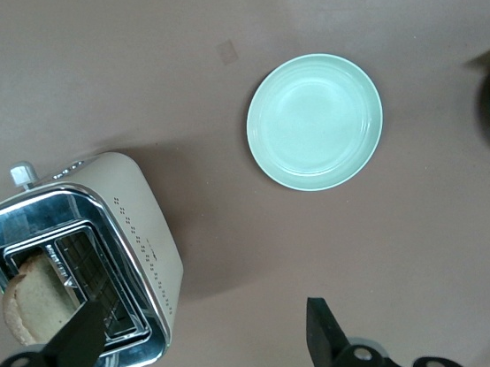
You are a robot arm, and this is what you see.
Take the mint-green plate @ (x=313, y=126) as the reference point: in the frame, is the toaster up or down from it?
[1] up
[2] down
2

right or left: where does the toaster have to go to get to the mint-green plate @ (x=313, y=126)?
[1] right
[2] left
1

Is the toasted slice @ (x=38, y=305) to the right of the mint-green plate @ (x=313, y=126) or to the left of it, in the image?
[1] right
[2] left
2

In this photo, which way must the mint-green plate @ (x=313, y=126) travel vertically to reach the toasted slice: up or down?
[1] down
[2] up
1

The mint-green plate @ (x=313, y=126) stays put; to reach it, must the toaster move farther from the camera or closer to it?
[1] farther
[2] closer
1

